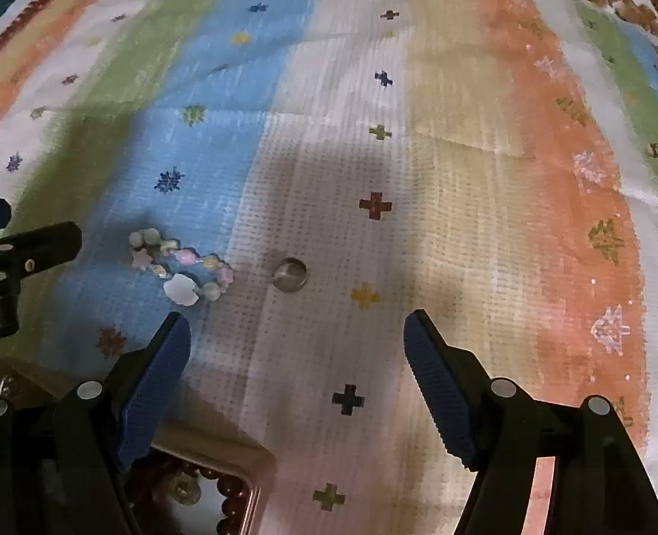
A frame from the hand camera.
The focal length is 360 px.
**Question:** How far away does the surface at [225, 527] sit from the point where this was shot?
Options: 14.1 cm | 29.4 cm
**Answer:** 14.1 cm

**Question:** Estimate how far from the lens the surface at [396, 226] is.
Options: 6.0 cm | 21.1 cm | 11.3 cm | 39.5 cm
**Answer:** 21.1 cm

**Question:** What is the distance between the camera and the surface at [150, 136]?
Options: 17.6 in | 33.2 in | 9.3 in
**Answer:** 9.3 in

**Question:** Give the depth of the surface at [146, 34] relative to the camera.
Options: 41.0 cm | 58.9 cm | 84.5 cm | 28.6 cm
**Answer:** 28.6 cm

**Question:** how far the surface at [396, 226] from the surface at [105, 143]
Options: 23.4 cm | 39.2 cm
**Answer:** 23.4 cm

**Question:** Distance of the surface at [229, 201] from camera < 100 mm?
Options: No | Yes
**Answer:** No

